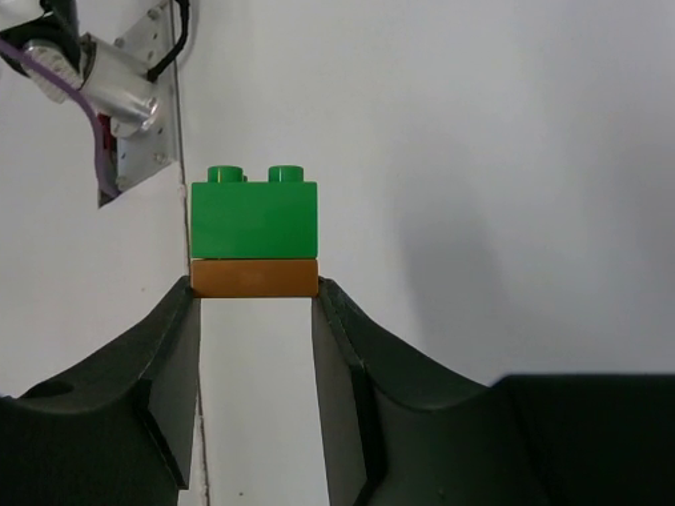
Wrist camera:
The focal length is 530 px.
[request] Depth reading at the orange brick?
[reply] Depth: 13.1 centimetres.
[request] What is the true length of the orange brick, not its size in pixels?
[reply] Somewhere around 3.1 centimetres.
